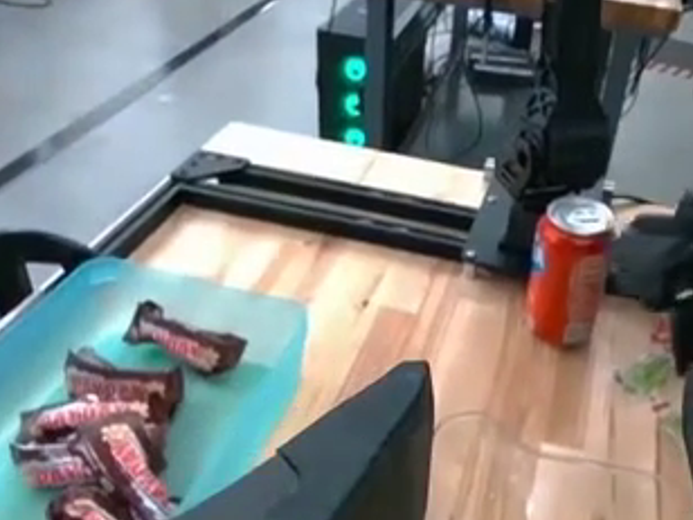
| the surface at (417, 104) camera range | 247.4 cm |
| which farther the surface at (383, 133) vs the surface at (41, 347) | the surface at (383, 133) |
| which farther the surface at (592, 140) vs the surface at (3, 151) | the surface at (3, 151) |
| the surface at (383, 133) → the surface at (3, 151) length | 137.1 cm |
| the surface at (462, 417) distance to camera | 56.5 cm |
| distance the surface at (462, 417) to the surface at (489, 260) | 18.5 cm |
